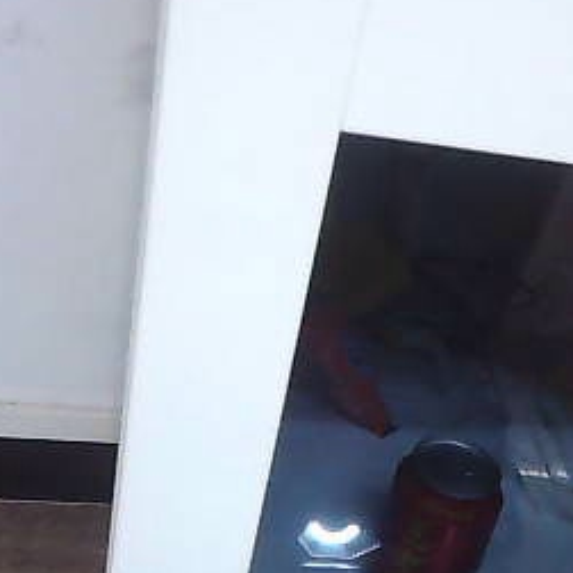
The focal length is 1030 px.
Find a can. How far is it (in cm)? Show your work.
Position in the image: (444, 480)
Edges: (389, 522), (485, 548)
Size in the image = √((485 - 389)² + (548 - 522)²) = 99 px
Actual size ≈ 5.9 cm
Depth = focal length × actual size / size in the image = 1030 × 5.9 / 99 = 61.4 cm
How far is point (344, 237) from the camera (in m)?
0.47
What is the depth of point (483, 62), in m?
0.40
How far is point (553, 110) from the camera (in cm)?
41.4
